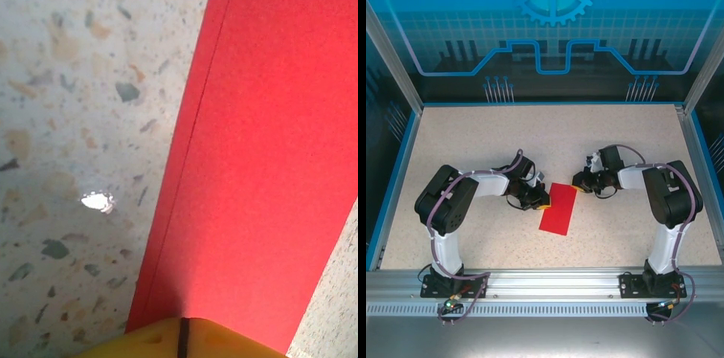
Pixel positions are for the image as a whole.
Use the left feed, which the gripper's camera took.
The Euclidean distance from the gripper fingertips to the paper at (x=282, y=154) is 2 inches.
